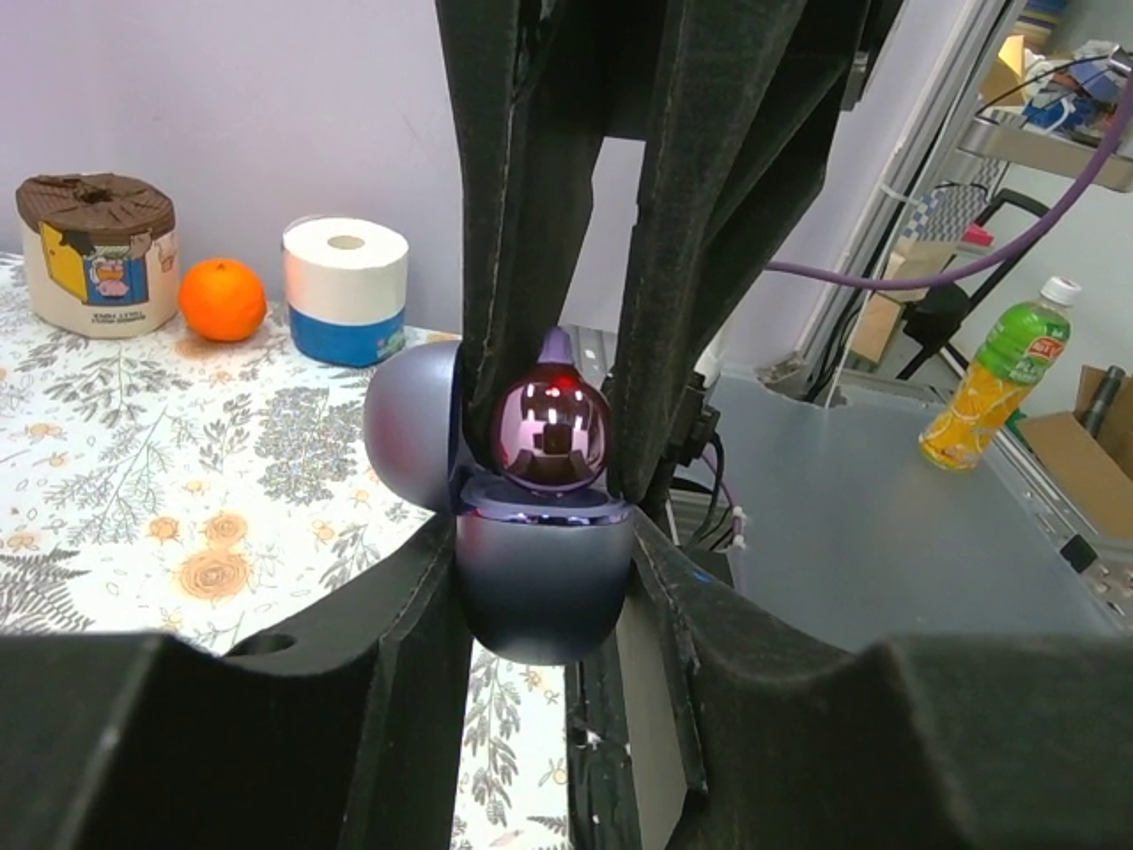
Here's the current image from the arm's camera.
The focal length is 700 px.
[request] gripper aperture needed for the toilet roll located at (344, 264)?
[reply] Approx. 10.7 centimetres
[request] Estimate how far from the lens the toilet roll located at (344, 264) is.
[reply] Approx. 61.3 centimetres
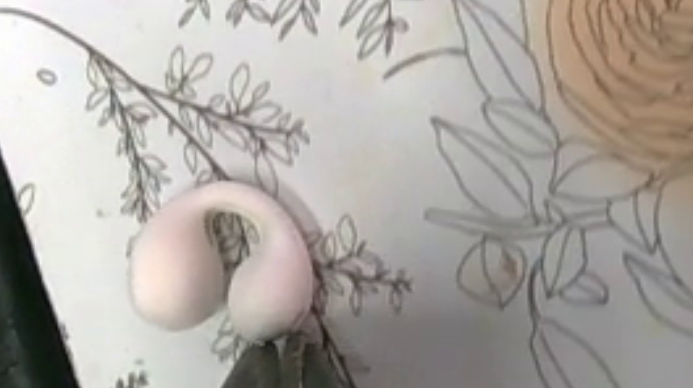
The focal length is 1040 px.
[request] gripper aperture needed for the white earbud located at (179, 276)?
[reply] Approx. 2.0 centimetres
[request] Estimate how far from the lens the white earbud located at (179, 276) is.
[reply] Approx. 15.4 centimetres
